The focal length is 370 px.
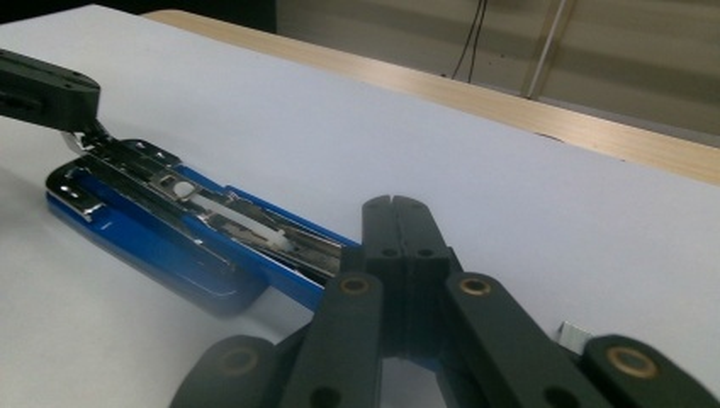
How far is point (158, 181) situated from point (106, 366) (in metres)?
0.075

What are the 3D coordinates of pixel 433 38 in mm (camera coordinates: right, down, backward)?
(264, -584, -1303)

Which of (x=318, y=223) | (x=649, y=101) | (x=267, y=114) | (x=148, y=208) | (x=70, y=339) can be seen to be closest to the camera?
(x=70, y=339)

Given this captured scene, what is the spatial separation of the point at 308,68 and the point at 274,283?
0.251 metres

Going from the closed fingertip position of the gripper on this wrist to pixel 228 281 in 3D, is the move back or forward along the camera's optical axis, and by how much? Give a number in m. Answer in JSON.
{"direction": "forward", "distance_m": 0.032}

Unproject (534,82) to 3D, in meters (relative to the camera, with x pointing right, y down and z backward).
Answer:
(0.600, -0.415, -1.263)

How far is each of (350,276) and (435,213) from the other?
0.130 m

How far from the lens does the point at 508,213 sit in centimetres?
19.7

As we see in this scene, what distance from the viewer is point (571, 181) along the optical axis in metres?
0.220

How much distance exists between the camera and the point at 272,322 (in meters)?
0.146

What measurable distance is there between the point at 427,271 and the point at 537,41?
1.360 meters

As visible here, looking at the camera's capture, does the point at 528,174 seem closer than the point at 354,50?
Yes

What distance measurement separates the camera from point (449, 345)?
0.072 meters

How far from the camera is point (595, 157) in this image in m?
0.240

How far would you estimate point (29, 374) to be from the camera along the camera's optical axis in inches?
5.06

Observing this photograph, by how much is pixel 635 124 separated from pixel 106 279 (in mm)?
1453

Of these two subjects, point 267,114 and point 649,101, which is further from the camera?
point 649,101

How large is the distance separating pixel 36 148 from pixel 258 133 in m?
0.136

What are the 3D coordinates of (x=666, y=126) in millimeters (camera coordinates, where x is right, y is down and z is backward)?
(966, -241, -1151)

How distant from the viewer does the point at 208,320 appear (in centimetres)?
14.5

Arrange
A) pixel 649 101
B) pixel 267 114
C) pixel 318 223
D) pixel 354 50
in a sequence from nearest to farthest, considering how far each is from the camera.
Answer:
pixel 318 223 → pixel 267 114 → pixel 649 101 → pixel 354 50

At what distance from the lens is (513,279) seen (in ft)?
0.540

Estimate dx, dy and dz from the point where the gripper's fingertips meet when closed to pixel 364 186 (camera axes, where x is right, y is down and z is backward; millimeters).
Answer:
(-6, -16, -99)

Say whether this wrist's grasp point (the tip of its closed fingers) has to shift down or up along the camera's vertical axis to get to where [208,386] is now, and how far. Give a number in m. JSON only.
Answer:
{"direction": "down", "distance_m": 0.017}

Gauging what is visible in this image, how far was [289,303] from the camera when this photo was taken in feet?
0.500

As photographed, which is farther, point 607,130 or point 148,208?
point 607,130

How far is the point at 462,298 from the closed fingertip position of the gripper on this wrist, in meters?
0.050
